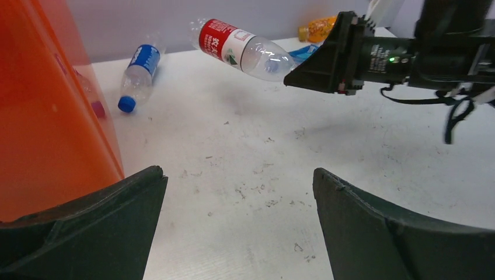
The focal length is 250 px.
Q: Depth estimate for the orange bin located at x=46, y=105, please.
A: Depth: 219mm.
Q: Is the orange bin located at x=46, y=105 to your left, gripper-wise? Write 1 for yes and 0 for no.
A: 1
